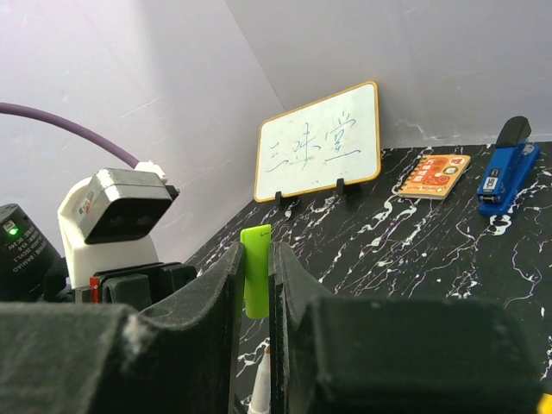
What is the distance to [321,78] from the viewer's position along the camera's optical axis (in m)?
0.760

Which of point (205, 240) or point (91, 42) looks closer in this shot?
point (91, 42)

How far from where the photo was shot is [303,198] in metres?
0.731

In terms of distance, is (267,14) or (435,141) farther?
(267,14)

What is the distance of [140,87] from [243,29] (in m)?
0.294

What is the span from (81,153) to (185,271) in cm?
58.0

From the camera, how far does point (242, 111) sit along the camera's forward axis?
854mm

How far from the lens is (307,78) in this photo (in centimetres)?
78.9

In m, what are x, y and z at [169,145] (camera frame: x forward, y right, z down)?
(0.763, -0.241, -0.146)

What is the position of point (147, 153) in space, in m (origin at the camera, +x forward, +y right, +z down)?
(0.738, -0.283, -0.125)

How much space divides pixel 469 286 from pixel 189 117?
2.147ft

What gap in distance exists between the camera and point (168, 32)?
0.733 metres

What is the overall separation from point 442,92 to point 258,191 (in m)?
0.413

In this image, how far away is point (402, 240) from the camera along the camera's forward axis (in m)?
0.479

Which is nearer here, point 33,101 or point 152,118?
point 33,101

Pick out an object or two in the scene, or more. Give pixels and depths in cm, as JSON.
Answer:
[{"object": "lime cap", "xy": [256, 272], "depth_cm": 14.7}]

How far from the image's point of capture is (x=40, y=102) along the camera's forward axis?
0.624 meters

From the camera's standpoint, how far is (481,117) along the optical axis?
1.831 feet
